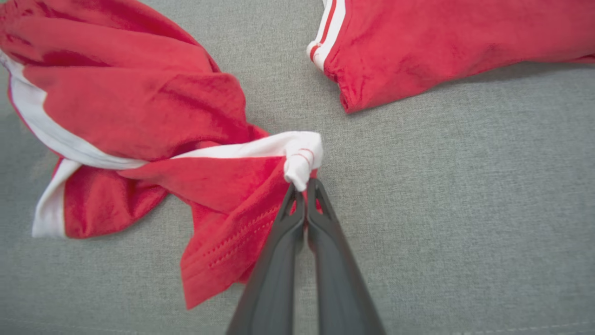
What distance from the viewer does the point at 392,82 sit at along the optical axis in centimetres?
14.6

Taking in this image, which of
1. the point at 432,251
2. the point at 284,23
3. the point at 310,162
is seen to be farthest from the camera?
the point at 284,23

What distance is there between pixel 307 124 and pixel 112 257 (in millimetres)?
166

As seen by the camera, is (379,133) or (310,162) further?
(379,133)

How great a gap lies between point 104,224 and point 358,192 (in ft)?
0.538

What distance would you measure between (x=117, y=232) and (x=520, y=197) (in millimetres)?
255

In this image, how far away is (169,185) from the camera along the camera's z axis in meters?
0.118

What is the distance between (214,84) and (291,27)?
0.397 ft

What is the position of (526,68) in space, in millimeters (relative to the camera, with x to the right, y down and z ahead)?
(157, -66, 149)

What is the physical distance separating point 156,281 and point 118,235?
45 mm

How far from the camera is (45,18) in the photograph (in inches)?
4.11

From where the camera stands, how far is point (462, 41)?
0.139 meters

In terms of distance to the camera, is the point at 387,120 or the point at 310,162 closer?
the point at 310,162

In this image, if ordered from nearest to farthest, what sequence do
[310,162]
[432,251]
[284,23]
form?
[310,162] < [432,251] < [284,23]

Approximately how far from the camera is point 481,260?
0.386 ft

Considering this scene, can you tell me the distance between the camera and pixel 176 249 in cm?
15.0

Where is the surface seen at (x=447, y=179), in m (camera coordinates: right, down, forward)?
(0.088, 0.008, 0.133)

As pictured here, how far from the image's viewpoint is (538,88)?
5.61 inches

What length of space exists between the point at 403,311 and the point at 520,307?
0.187 feet

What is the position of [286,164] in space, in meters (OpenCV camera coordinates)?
(-0.004, 0.000, 0.096)

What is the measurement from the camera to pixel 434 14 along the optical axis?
146 millimetres

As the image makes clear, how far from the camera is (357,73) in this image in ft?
0.479
